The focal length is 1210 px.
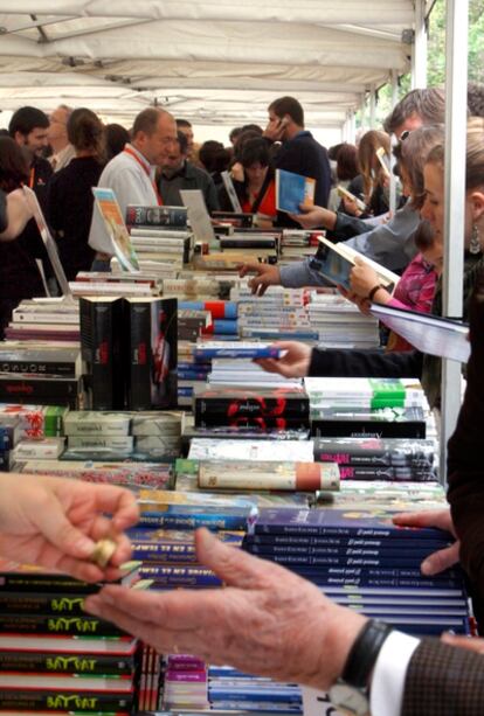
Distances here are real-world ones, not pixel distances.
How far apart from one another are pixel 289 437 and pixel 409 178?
141cm

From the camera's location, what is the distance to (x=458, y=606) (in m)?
1.70

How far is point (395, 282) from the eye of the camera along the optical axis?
3453mm

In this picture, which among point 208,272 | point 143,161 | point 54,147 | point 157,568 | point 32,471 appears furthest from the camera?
point 54,147

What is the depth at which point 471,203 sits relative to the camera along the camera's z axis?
2.73 meters

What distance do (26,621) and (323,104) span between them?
1293 cm

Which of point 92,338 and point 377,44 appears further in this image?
point 377,44

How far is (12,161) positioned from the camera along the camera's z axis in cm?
600

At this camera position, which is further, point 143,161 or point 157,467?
point 143,161

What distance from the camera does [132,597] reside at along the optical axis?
3.96ft

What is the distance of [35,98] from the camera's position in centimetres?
1223

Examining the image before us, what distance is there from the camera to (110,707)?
1.67 metres

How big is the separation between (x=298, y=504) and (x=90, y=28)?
249 inches

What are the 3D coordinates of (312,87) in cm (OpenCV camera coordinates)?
(69, -265, 1180)

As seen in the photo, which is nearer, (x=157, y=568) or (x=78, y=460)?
(x=157, y=568)

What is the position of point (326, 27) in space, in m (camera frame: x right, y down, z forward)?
(0.55, -2.17, 7.90)

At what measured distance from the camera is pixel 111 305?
2.91m

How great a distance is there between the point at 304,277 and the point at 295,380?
171 cm

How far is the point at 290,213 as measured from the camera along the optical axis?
226 inches

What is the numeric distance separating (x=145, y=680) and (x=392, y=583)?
376 millimetres

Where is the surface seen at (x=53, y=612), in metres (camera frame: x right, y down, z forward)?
(-0.26, 0.35, 1.67)

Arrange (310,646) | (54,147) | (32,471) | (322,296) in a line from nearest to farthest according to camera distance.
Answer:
(310,646), (32,471), (322,296), (54,147)

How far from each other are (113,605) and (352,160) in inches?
352
